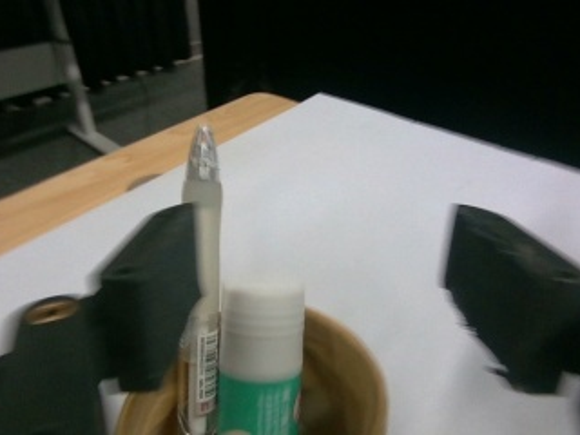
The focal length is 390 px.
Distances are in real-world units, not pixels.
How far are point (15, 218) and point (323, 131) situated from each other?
0.290m

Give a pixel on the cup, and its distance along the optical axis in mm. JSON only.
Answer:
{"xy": [347, 372], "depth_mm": 127}

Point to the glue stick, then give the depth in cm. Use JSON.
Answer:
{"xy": [263, 361], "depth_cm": 10.9}

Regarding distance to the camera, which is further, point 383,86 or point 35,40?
point 35,40

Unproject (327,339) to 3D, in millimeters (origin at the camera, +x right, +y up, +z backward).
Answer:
(12, -41, -131)

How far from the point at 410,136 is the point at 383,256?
193mm

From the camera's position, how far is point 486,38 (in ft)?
2.203

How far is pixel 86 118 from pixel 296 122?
55.82 inches

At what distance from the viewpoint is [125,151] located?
1.317 ft

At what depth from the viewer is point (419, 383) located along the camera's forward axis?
197 mm

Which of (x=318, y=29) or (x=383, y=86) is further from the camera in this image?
(x=318, y=29)

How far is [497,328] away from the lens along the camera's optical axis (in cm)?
7.8

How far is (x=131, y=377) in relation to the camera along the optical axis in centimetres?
7.1

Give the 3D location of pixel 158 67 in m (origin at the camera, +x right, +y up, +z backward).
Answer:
(-0.769, 0.874, -2.288)

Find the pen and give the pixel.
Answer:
(202, 272)

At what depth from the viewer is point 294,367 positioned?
113mm

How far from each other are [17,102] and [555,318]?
86.67 inches

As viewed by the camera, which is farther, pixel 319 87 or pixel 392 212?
pixel 319 87

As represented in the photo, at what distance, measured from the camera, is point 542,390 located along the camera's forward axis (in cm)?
7.3

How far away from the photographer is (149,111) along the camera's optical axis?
6.140 ft
